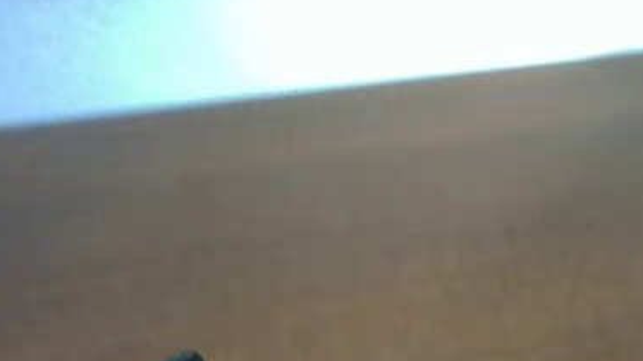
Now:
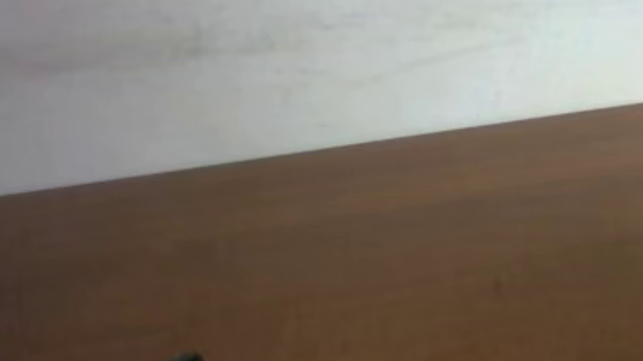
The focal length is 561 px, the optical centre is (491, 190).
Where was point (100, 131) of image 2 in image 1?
[97, 62]
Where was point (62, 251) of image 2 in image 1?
[60, 184]
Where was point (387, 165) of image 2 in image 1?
[395, 106]
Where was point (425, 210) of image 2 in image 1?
[434, 151]
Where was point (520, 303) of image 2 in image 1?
[532, 247]
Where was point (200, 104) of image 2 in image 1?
[200, 36]
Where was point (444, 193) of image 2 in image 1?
[454, 135]
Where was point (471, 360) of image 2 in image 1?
[482, 303]
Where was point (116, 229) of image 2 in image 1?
[115, 163]
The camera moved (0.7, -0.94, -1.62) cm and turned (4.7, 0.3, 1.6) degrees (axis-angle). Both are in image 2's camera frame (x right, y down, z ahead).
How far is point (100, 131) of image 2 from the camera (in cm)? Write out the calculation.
Match in image 1: (97, 62)
Lens distortion: small
With the camera's turn undone = (97, 62) rotated by (-4.7, -0.3, -1.6) degrees = (96, 120)
Shift in y = 120 − 131 = -11 px
Pixels from centre = 120 − 190 = -70 px
Depth = (focal length × move down − pixels from centre × move ahead) / shift = (561 × (-0.94) − (-70) × (-1.62)) / (-11) = (-527.34 − 113.4) / (-11) = -640.74 / (-11) = 58.2 cm
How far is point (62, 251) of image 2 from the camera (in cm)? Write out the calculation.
Match in image 1: (60, 184)
Lens distortion: small
With the camera's turn undone = (60, 184) rotated by (-4.7, -0.3, -1.6) degrees = (54, 242)
Shift in y = 242 − 251 = -9 px, too small to triangulate
Estimated depth ≈ 46.0 cm
